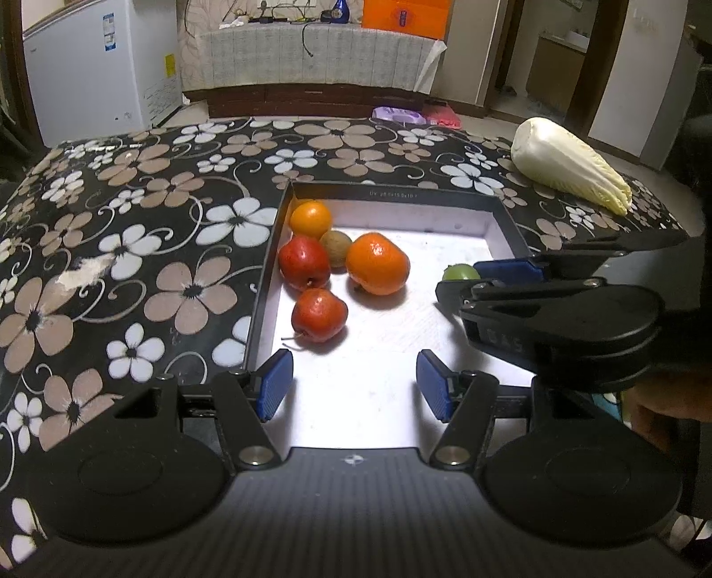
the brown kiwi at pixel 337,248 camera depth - 22.6 centimeters
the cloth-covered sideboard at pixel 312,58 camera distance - 133.8 centimeters
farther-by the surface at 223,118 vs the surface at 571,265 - 139.9 centimeters
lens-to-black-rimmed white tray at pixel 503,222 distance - 24.6 centimeters
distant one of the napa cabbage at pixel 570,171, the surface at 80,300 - The napa cabbage at pixel 570,171
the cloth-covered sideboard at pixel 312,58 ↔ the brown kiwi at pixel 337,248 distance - 153.8 centimeters
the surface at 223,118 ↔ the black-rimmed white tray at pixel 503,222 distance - 176.1 centimeters
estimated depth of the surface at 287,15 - 142.7 centimeters
